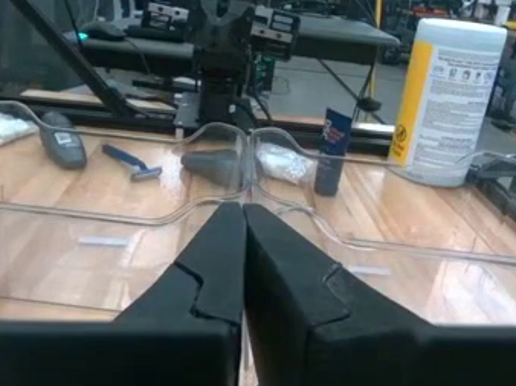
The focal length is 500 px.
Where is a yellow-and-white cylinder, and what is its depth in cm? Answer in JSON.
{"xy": [451, 104], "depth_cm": 63.2}
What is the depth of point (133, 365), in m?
0.03
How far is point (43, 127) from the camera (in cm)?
65.4
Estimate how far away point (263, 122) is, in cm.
81.8
